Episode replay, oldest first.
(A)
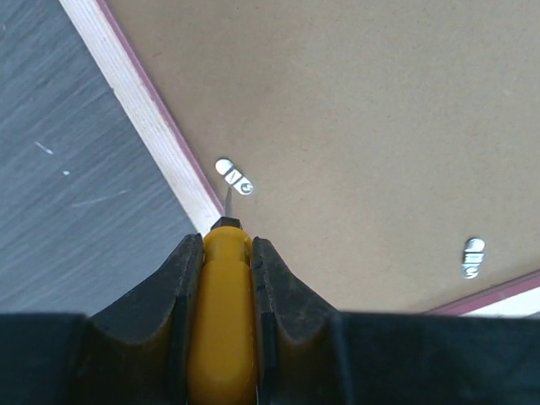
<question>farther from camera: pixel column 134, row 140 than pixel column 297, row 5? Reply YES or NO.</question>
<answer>YES</answer>
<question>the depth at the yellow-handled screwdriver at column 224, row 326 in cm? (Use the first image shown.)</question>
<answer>Approx. 9.5 centimetres</answer>
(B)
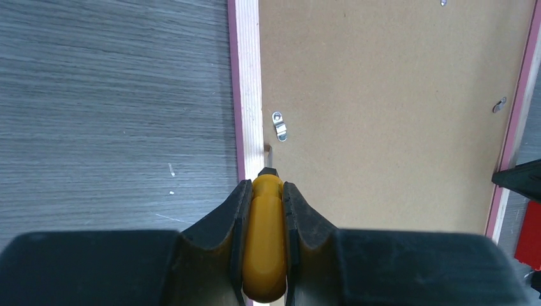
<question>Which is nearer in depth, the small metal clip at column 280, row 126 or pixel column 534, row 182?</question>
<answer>The small metal clip at column 280, row 126</answer>
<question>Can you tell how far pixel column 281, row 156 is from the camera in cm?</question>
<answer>Approx. 22.2 centimetres</answer>
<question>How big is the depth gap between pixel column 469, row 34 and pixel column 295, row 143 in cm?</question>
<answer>Approx. 4.1 centimetres</answer>
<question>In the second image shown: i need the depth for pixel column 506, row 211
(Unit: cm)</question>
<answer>Approx. 38.2 centimetres</answer>
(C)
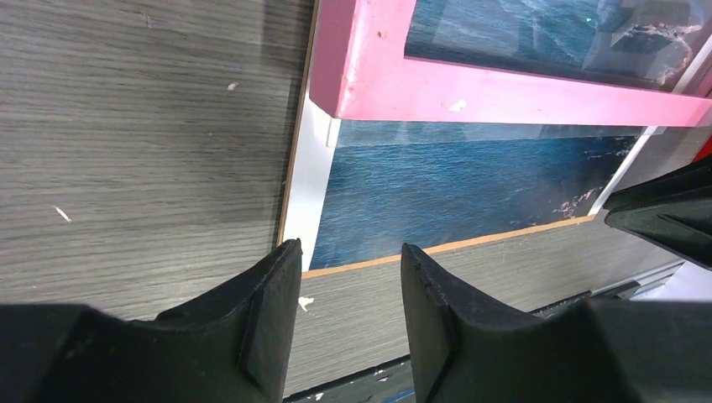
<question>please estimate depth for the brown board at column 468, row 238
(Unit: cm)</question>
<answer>Approx. 24.7 centimetres</answer>
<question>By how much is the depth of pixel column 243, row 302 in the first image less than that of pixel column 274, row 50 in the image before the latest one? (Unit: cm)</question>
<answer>9.2 centimetres</answer>
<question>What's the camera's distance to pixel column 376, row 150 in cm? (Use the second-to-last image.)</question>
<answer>Approx. 25.6 centimetres</answer>
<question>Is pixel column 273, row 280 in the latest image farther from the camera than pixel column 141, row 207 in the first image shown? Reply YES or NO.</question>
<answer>NO</answer>
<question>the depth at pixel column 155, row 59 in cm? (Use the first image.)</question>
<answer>Approx. 20.6 centimetres</answer>
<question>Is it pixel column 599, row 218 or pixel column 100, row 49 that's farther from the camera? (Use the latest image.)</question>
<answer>Pixel column 599, row 218</answer>
